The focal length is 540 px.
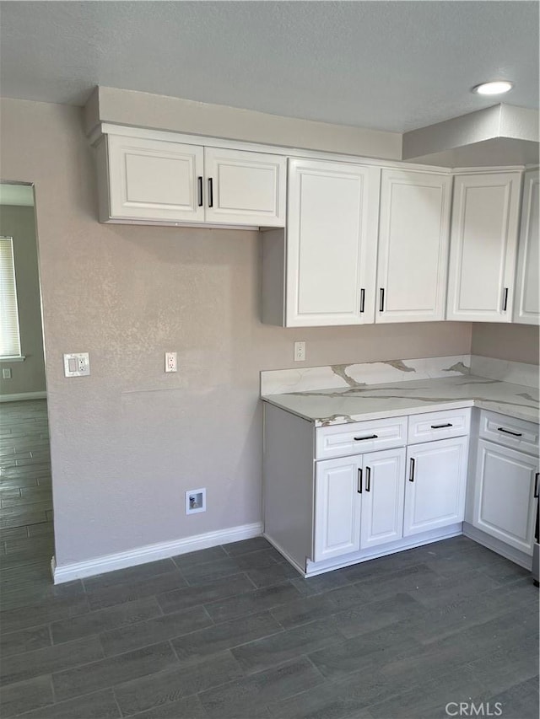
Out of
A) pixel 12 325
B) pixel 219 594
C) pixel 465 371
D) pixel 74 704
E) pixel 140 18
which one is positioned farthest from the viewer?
pixel 12 325

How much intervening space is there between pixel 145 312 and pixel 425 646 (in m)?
2.11

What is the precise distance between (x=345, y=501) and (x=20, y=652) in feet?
5.51

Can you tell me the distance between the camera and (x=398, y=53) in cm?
196

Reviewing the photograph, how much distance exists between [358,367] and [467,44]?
2051 mm

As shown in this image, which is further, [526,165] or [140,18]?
[526,165]

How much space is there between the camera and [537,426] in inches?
113

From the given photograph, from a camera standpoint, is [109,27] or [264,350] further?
[264,350]

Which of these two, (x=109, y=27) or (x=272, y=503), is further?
(x=272, y=503)

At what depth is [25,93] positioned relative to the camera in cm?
242

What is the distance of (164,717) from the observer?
201 cm

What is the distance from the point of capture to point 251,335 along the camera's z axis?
3.21 metres

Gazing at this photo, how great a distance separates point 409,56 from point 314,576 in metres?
2.52

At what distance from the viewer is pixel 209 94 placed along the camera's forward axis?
2.43 metres

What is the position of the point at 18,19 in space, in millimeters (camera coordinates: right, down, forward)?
(-800, -1080, 1710)

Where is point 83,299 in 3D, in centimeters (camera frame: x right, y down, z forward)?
(-95, -30, 273)

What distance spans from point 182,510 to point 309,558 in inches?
31.1

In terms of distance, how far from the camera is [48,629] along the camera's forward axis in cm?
250

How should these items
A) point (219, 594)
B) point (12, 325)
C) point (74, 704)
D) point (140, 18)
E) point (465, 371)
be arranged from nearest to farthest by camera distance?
point (140, 18)
point (74, 704)
point (219, 594)
point (465, 371)
point (12, 325)

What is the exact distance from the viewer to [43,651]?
2.35m

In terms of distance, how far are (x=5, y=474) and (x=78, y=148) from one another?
297 centimetres

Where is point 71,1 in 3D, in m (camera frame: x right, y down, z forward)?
(-0.59, -1.07, 1.60)

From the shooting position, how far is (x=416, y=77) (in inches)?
85.8
